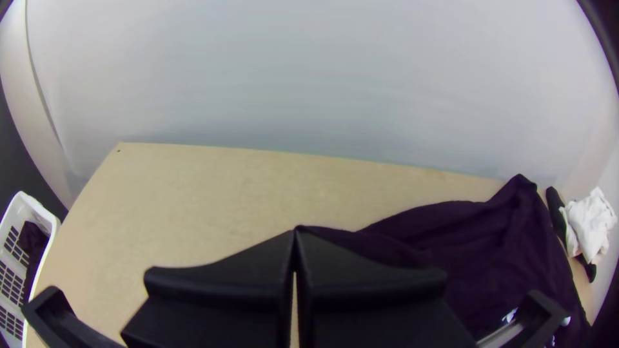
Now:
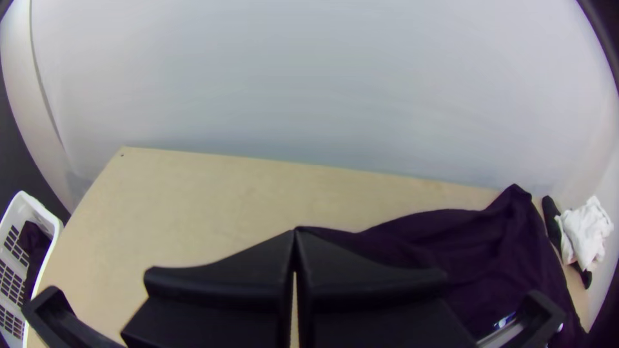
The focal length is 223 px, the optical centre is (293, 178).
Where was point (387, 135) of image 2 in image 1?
[388, 124]
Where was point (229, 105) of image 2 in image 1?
[225, 96]
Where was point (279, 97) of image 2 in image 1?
[276, 86]
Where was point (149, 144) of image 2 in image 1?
[146, 139]
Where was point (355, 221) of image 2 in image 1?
[357, 213]
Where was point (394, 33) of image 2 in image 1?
[394, 19]
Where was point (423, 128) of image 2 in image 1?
[425, 117]
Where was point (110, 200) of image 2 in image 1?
[107, 196]
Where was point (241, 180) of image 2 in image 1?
[238, 172]
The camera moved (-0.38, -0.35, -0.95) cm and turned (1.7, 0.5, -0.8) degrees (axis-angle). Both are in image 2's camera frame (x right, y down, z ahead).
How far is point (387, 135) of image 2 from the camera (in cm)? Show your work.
In image 1: (388, 124)
Lens distortion: too large to triangulate
Estimated depth: about 33.1 cm
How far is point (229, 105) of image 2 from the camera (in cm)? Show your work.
In image 1: (225, 96)
Lens distortion: too large to triangulate
Estimated depth: about 31.8 cm
